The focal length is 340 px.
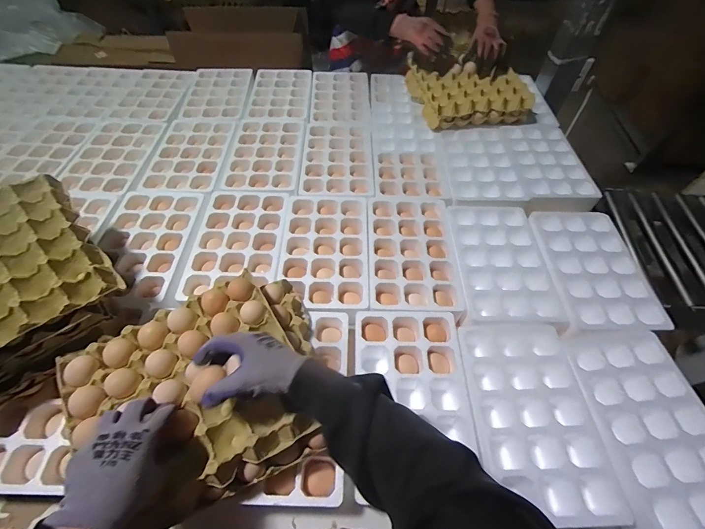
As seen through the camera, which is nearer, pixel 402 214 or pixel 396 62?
pixel 402 214

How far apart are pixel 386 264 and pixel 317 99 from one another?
68.0 centimetres

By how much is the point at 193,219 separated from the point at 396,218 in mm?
474

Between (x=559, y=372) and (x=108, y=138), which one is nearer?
(x=559, y=372)

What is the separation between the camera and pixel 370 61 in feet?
4.198

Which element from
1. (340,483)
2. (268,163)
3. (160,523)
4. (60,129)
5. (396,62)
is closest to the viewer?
(160,523)

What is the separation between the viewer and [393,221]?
0.775 m

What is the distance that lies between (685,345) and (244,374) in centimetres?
145.0

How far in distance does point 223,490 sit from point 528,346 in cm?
56.0

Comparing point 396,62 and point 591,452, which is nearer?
point 591,452

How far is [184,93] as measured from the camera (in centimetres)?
108.9

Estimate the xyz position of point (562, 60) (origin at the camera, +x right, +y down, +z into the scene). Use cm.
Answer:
(66.3, -64.1, 106.3)

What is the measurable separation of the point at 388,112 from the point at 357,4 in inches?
13.87

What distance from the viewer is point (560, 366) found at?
601 millimetres

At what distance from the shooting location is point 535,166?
2.996ft

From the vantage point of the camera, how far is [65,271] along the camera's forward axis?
1.822 feet

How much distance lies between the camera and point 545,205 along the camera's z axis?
82.5 cm

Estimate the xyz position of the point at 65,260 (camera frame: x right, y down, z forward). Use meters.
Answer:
(-0.470, -0.007, 0.553)

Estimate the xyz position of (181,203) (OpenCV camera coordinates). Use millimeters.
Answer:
(-413, -147, 818)

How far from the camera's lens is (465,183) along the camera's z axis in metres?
0.869

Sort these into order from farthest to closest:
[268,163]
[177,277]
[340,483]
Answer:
[268,163] → [177,277] → [340,483]

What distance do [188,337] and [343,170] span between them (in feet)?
1.862

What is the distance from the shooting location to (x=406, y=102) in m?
1.106
